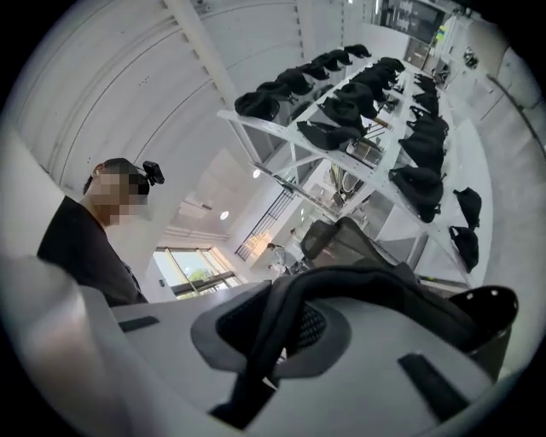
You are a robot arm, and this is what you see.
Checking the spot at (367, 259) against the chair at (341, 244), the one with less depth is the spot at (367, 259).
